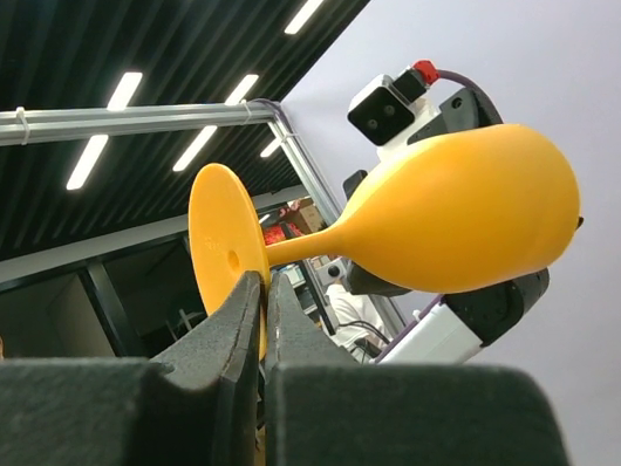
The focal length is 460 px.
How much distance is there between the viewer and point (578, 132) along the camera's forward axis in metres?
0.629

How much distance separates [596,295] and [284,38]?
9.274ft

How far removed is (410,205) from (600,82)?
0.592m

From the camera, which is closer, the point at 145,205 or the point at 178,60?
the point at 178,60

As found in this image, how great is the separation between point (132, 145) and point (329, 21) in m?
1.692

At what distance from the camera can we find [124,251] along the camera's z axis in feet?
14.689

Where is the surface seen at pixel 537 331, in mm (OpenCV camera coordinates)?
(353, 154, 728)

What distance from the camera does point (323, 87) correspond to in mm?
879

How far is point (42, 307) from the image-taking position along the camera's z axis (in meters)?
4.193

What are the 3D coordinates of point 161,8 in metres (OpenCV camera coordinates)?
(-0.747, -1.123, 2.207)

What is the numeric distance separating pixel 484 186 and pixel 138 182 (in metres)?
4.046

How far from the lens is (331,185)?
0.921 metres

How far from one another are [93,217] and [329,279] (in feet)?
11.946

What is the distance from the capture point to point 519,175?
0.154 m

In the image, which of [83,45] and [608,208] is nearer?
[608,208]

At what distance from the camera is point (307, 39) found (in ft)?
10.513

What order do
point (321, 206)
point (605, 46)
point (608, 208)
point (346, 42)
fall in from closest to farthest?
point (605, 46), point (608, 208), point (346, 42), point (321, 206)

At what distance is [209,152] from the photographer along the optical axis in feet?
13.336

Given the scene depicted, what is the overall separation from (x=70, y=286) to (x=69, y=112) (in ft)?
14.161

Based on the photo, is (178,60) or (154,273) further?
(154,273)

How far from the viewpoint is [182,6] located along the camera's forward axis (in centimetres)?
227.7

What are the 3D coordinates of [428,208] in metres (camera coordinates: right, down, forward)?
(0.038, -0.008, 0.151)

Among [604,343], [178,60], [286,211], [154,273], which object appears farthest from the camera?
[286,211]
